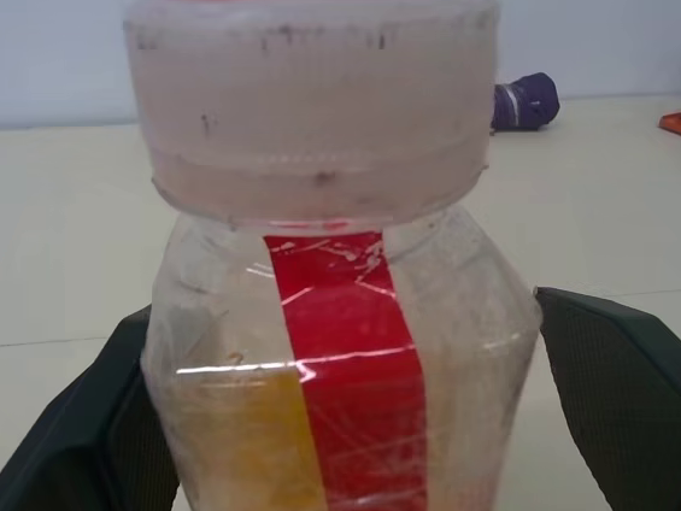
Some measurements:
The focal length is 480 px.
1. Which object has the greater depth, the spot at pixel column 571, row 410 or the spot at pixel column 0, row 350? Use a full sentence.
Between the spot at pixel column 571, row 410 and the spot at pixel column 0, row 350, the one lying at greater depth is the spot at pixel column 0, row 350.
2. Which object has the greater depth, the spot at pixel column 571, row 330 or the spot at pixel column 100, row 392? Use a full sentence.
Between the spot at pixel column 571, row 330 and the spot at pixel column 100, row 392, the one lying at greater depth is the spot at pixel column 571, row 330.
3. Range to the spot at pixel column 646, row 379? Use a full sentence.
The spot at pixel column 646, row 379 appears at a camera distance of 0.066 meters.
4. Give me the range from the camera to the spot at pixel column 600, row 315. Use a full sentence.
Relative to the camera, the spot at pixel column 600, row 315 sits at a depth of 0.076 meters.
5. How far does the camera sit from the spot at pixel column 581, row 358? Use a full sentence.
The estimated depth of the spot at pixel column 581, row 358 from the camera is 0.082 meters.
